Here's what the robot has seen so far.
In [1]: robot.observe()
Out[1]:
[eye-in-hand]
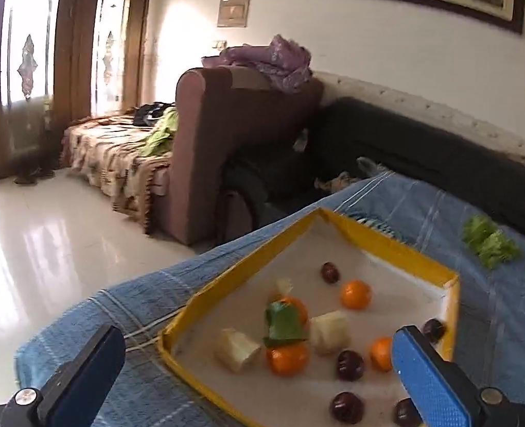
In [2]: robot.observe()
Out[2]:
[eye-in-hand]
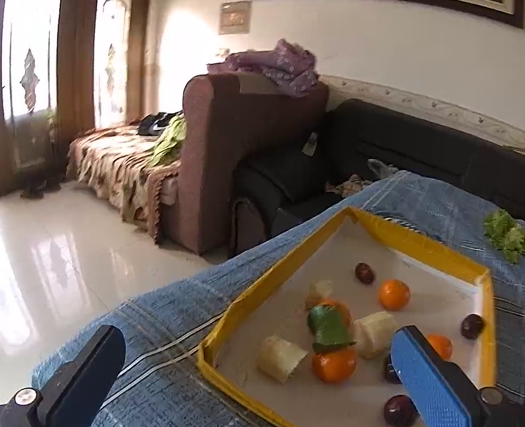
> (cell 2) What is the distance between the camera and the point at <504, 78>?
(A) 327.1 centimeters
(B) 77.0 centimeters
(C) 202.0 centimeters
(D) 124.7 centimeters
D
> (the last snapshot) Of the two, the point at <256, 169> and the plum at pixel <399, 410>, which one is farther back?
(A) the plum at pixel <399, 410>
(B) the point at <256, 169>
B
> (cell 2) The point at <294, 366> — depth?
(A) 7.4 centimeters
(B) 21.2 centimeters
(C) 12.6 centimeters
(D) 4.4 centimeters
B
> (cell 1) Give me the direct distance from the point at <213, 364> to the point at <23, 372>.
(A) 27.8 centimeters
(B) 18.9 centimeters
B
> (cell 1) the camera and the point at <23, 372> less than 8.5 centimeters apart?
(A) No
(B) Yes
A
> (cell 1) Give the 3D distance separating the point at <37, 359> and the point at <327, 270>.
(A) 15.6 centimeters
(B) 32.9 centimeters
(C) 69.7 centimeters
B
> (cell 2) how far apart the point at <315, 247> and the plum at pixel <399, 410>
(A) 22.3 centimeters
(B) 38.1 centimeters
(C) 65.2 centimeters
A
